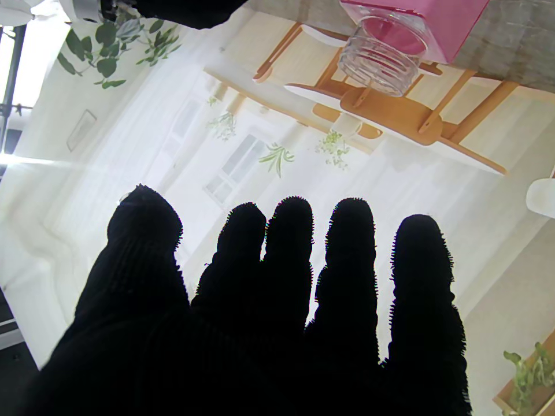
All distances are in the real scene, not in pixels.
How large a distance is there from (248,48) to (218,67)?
0.275ft

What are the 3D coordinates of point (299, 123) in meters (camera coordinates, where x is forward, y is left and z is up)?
(0.586, -0.041, 0.156)

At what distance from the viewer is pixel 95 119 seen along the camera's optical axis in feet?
3.054

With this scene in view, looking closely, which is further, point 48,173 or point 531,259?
point 48,173

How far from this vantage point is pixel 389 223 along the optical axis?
1.455 ft

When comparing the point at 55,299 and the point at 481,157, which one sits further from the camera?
the point at 55,299

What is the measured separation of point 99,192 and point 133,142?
0.556 feet

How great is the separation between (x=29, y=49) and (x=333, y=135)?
0.988 meters

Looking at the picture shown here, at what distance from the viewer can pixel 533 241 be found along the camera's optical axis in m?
0.362

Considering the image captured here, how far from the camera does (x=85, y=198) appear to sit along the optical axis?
0.864 m

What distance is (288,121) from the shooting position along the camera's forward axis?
605mm

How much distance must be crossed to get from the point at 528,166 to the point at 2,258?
4.523 feet

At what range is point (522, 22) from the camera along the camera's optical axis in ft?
0.992

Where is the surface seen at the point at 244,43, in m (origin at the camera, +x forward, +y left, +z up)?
(0.727, 0.075, 0.378)

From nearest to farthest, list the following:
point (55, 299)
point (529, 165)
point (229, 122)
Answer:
1. point (529, 165)
2. point (229, 122)
3. point (55, 299)

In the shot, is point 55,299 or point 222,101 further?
point 55,299

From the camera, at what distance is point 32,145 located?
100.2 cm

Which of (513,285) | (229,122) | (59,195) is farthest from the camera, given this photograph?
(59,195)

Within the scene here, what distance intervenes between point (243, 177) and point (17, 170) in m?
0.908

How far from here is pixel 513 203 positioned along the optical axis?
385mm

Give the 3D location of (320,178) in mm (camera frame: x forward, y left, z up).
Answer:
(519, -70, 48)

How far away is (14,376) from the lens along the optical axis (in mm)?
2265

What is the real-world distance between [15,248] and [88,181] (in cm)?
38.1
